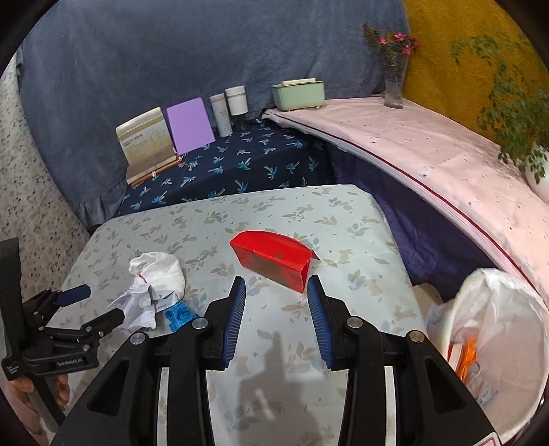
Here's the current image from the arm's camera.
Q: In this image, which is closer: the red box seen at (275,261) or point (417,202)?
A: the red box seen at (275,261)
Q: Find the depth of point (323,383). Round it.
A: around 6 in
Q: Given point (121,181) and point (354,192), return the one closer to the camera.
A: point (354,192)
Q: Work out how much farther point (116,229) lies from the camera than point (451,305) does. Round it.
A: around 9 in
Q: the depth at point (126,223)? Round it.
A: around 16 in
Q: how far is the red box seen at (275,261) from point (354,192) in real life
Round it.
A: around 9 in
Q: Quick check: how far is point (126,223) from point (417,202)? Round it.
A: around 28 in
